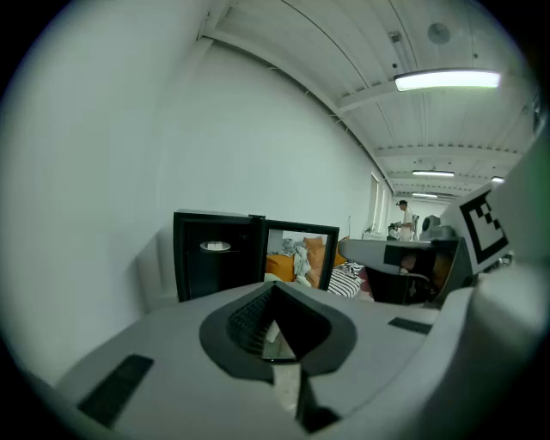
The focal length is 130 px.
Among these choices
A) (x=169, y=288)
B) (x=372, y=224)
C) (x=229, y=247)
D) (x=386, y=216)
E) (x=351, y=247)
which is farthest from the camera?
(x=386, y=216)

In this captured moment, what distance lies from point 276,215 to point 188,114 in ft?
3.54

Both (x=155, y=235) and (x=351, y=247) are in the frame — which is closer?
(x=351, y=247)

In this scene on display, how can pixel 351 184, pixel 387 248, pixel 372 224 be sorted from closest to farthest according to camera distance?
pixel 387 248 < pixel 351 184 < pixel 372 224

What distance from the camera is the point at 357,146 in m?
1.97

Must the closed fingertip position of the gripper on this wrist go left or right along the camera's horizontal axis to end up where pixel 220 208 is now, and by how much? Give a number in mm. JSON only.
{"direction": "left", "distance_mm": 413}

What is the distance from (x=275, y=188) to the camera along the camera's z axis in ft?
3.81

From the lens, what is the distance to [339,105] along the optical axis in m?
1.29

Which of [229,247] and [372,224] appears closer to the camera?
[229,247]

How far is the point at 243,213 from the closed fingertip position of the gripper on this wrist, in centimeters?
96.5

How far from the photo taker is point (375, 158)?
2255 mm

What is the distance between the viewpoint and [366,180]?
2.34 meters

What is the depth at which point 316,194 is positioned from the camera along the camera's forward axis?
1.48 meters

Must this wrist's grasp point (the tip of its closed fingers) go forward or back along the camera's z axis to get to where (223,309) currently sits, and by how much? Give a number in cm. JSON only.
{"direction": "back", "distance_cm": 4.7}

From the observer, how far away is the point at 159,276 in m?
0.72

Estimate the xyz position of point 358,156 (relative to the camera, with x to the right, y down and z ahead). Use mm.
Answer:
(1552, -1168, 2015)

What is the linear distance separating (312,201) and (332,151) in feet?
2.59

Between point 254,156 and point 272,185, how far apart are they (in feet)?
0.95

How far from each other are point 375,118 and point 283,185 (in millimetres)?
1942

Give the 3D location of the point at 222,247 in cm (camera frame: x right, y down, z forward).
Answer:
(-25.0, 12.9, 58.5)

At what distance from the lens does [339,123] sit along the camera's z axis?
5.197ft

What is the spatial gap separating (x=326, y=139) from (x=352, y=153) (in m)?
0.80

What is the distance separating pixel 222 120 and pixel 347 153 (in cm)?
186.7

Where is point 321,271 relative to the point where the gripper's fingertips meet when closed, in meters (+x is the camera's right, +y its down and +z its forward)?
(0.224, 0.200, 0.485)

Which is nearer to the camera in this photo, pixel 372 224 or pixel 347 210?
pixel 347 210

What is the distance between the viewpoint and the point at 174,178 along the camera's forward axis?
706mm

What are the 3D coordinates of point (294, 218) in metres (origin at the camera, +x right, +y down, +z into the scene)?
(0.205, -0.013, 1.345)
